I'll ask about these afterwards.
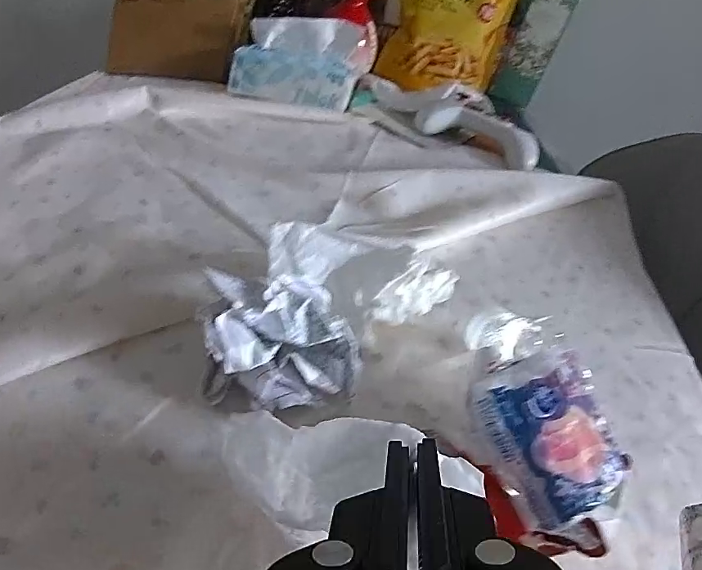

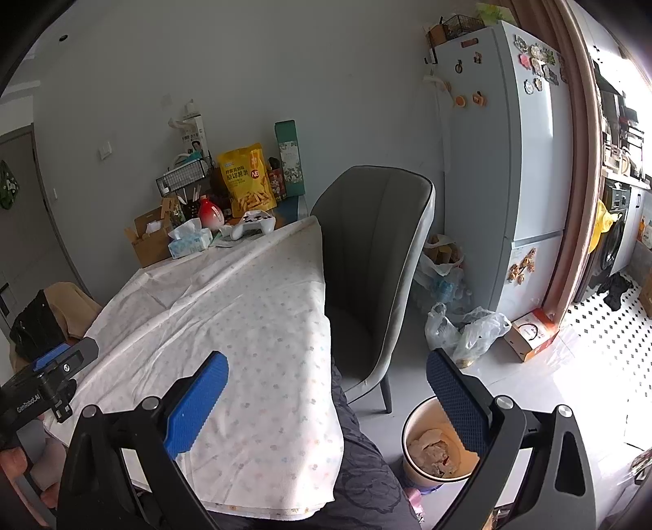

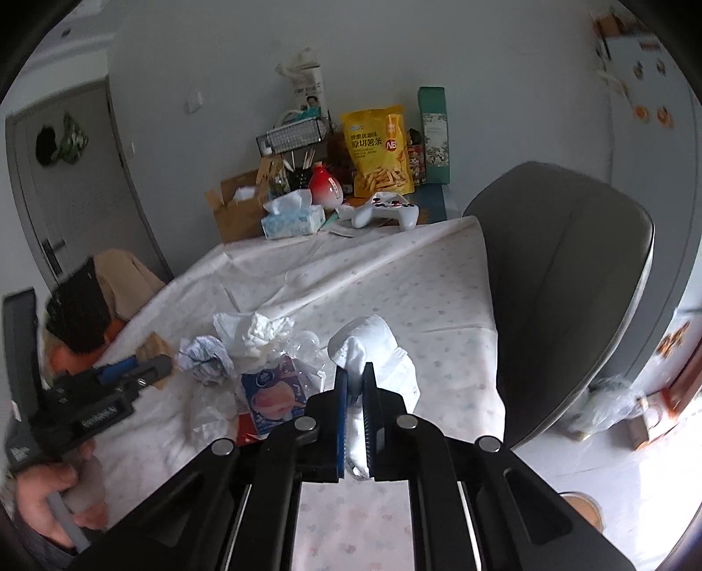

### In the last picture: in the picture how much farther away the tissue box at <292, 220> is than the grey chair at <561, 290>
24.6 cm

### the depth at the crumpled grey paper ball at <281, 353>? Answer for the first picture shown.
20.4 cm

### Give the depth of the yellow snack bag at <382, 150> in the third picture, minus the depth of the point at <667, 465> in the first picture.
45.0 cm

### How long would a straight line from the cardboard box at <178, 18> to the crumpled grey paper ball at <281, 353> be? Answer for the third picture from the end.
50.4 cm

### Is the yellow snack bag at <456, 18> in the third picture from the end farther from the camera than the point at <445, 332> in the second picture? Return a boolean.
False

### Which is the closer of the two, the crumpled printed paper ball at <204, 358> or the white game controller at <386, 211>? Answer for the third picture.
The crumpled printed paper ball

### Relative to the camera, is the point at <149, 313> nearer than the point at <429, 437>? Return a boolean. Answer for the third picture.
False

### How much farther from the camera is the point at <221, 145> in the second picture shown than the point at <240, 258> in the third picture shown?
39.3 cm

